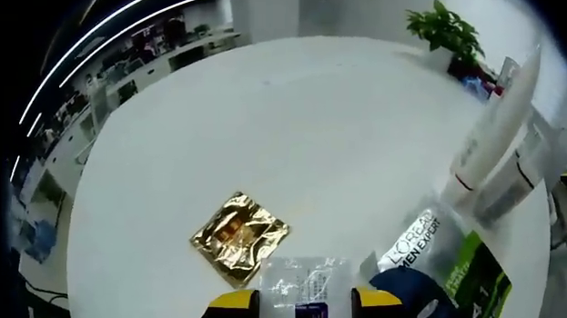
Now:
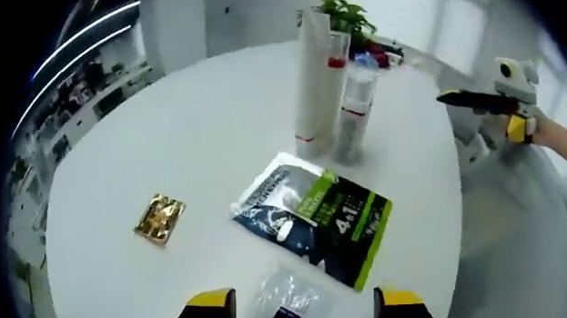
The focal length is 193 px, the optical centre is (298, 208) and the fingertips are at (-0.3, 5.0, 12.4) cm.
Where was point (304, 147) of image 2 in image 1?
[459, 193]
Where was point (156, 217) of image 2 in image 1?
[234, 233]
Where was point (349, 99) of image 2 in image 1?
[529, 164]
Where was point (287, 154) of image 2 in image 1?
[433, 194]
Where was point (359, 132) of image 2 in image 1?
[518, 201]
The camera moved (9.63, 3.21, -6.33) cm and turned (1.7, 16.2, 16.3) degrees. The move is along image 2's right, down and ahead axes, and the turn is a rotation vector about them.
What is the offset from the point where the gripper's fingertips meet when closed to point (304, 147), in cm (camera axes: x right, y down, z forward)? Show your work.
Match in image 1: (459, 193)
Lens distortion: too large to triangulate
Estimated depth ~ 24.0 cm
Right of the camera ~ 0.7 cm
Down from the camera ~ -7.8 cm
Offset = (right, down, depth) - fingertips = (0.7, -7.8, 24.0) - (-0.3, 5.0, 12.4) = (1.0, -12.8, 11.6) cm
Between the fingers? no
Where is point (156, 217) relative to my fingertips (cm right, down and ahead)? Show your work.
Match in image 1: (234, 233)
Lens distortion: large, but it mostly cancels out here
Corrected for the turn = (234, 233) rotated by (-1.7, -16.2, -16.3) degrees = (178, 271)
Shift in y = 271 - 217 = 54 px
Pixels from centre = 271 - 208 = 63 px
Depth = (focal length * move down - pixels from centre * move ahead) / shift = (193 * 3.21 - 63 * (-6.33)) / 54 = (619.53 - (-398.79)) / 54 = 1018.32 / 54 = 18.9 cm
Right of the camera ~ -17.6 cm
Down from the camera ~ 1.1 cm
Offset = (right, down, depth) - fingertips = (-17.6, 1.1, 18.9) - (-0.3, 5.0, 12.4) = (-17.3, -3.9, 6.5) cm
Between the fingers? no
